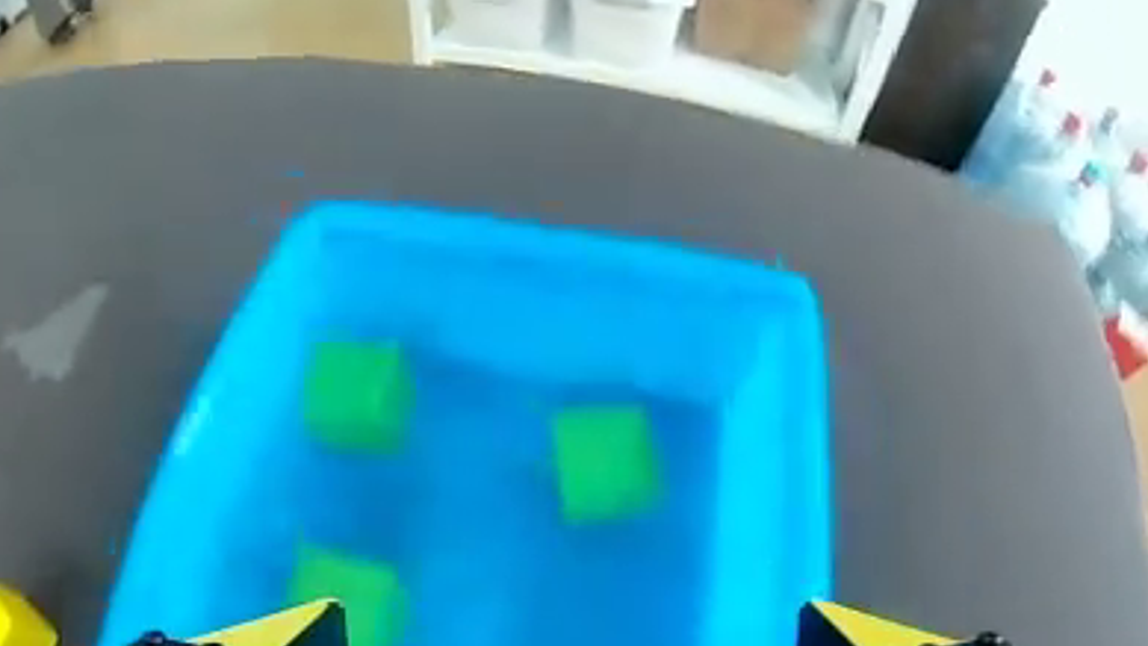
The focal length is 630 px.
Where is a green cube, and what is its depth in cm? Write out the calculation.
Location: (606, 443)
Opposite edges: (556, 467), (655, 458)
Apparent size = √((655 - 556)² + (467 - 458)²) = 99 px
Actual size ≈ 3.1 cm
Distance = focal length · actual size / apparent size = 630 · 3.1 / 99 = 19.7 cm
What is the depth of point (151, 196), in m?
0.29
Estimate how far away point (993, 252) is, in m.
0.31
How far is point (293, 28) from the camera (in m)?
1.68
